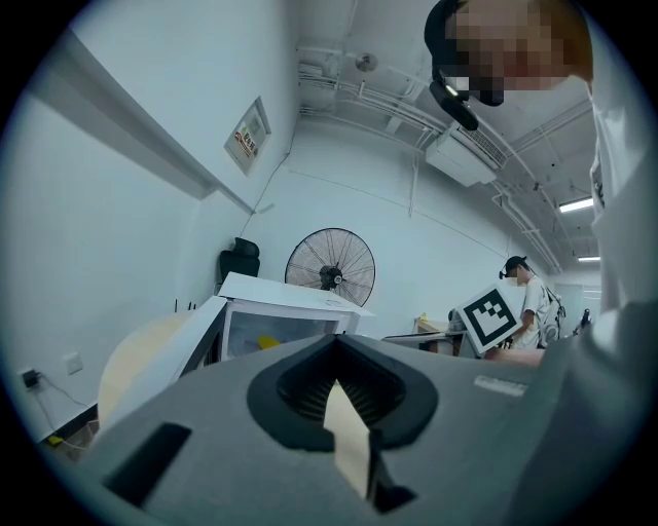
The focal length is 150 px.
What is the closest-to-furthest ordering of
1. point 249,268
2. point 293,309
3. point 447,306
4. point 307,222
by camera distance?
point 293,309 < point 249,268 < point 307,222 < point 447,306

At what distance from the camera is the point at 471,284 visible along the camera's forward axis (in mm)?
1955

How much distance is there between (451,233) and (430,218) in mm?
441

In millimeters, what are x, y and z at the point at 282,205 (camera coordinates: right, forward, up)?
(-592, 1706, 639)

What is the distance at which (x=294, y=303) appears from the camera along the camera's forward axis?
0.374m

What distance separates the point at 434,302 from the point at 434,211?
1282mm

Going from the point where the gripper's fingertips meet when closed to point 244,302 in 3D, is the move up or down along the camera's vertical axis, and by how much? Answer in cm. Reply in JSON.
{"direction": "down", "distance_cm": 3.4}

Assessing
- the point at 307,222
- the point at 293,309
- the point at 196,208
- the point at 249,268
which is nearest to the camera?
the point at 293,309

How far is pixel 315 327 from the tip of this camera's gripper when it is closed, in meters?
0.459

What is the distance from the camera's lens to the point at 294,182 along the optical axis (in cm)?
172.5

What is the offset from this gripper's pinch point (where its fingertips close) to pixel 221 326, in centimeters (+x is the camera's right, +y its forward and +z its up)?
(-21.7, 13.2, -7.0)

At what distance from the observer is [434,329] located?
4.801ft

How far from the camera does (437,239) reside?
1898 mm

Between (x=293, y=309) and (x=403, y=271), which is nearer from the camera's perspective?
(x=293, y=309)

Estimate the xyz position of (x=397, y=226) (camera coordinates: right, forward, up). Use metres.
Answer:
(0.809, 1.842, 0.429)

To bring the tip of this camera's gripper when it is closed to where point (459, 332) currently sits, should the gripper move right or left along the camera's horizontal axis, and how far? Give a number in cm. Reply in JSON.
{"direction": "right", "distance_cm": 14.8}

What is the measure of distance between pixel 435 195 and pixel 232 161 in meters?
2.433

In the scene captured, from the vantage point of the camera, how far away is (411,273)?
1.854m

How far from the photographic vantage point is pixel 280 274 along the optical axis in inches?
66.96

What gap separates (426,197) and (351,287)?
1708 mm

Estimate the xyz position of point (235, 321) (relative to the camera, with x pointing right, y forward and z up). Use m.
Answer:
(-0.371, 0.515, -0.233)

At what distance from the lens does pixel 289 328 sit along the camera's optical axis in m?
0.612

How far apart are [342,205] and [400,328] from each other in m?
1.725

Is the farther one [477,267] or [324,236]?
[477,267]

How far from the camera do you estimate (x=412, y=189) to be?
6.089 feet

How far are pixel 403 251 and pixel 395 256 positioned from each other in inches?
5.31

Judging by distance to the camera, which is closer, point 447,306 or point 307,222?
point 307,222
